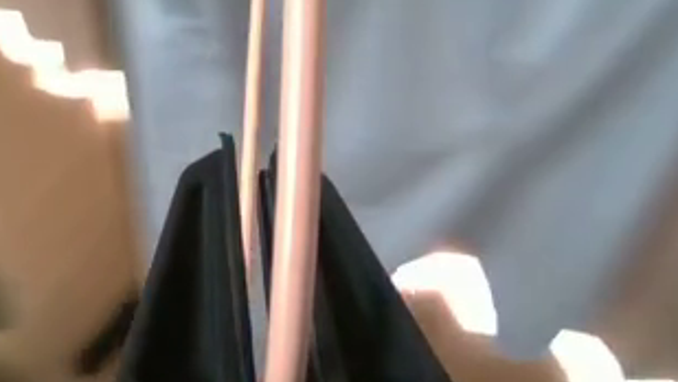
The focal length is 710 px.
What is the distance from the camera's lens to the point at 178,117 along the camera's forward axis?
20.46 inches

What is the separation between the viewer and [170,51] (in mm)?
469

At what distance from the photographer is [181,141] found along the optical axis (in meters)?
0.547

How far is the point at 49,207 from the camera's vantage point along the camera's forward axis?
1196 millimetres

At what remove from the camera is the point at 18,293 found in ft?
3.653

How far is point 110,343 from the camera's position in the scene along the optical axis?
3.639ft

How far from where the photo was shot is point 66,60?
1.188 m

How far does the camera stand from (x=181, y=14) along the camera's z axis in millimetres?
444
